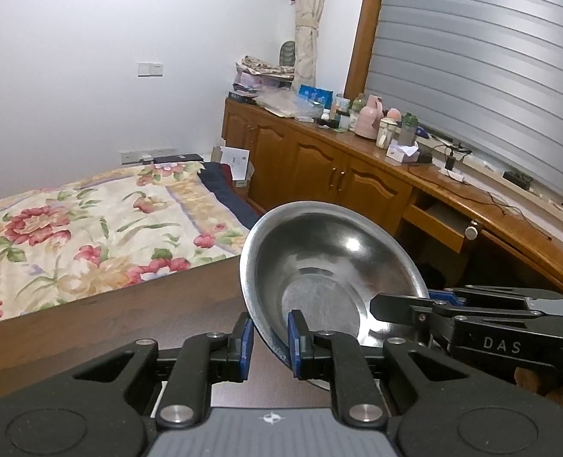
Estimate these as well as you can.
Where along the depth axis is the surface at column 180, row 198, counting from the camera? Around 117 cm
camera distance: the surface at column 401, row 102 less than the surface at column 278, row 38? Yep
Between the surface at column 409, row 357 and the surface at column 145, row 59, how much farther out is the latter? Around 157 cm
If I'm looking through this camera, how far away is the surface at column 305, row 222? Around 21 cm
